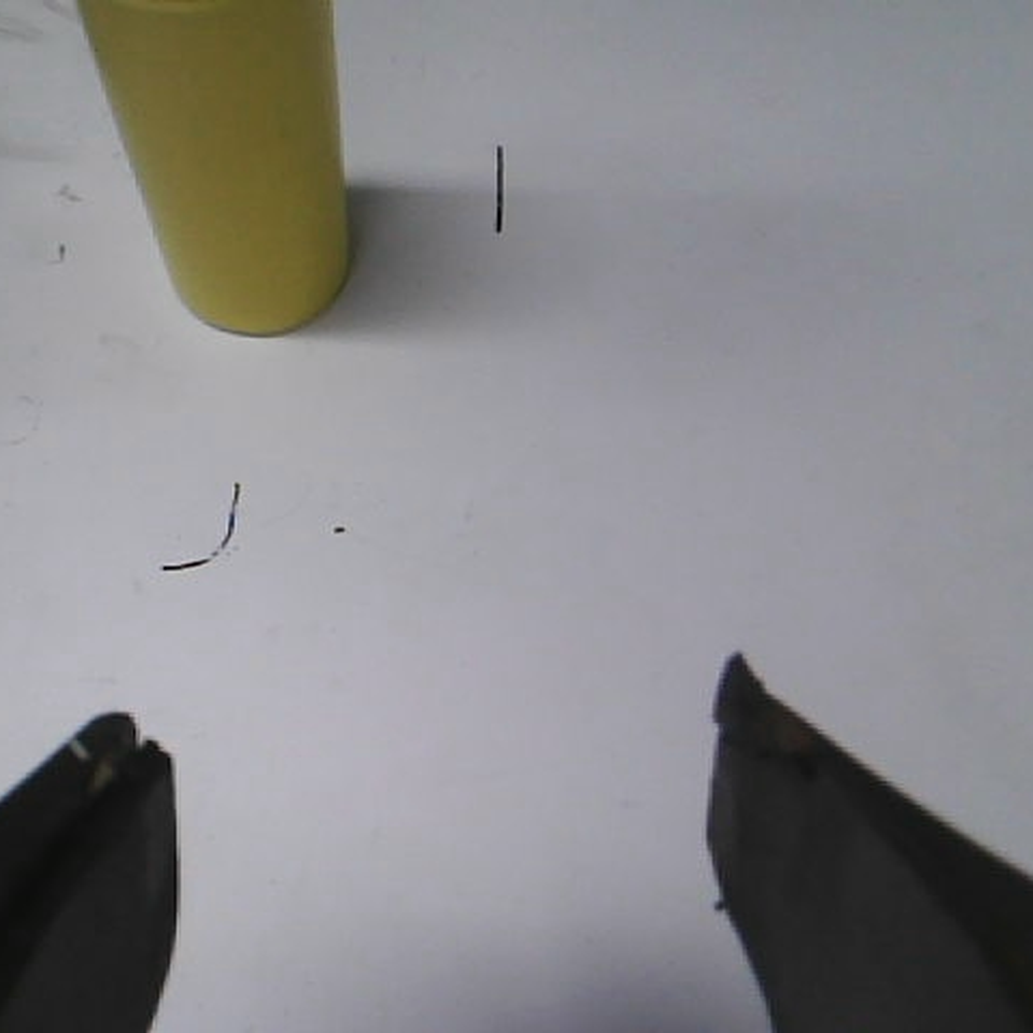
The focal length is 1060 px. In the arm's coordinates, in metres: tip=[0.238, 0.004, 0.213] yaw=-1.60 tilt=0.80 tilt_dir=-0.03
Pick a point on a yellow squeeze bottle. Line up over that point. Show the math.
Yellow squeeze bottle: at (218, 85)
Spot straight below the gripper: (442, 909)
Offset right in the image ≈ -0.049 m
Offset up in the image ≈ 0.182 m
Image right, in the arm's axes = (cos(yaw), sin(yaw)) = (cos(-1.60), sin(-1.60)) = (-0.029, -1.000)
Image up, in the arm's axes = (-sin(yaw), cos(yaw)) = (1.000, -0.029)
Move = offset right · image right + offset up · image up = -0.049 · (-0.029, -1.000) + 0.182 · (1.000, -0.029) = (0.183, 0.044) m
New position = tip + move = (0.238, 0.004) + (0.183, 0.044) = (0.421, 0.048) m
Distance to move = √(0.183² + 0.044²) = 0.188 m
Lined up already (within 0.02 m)? 0.188 ≥ 0.02, so no
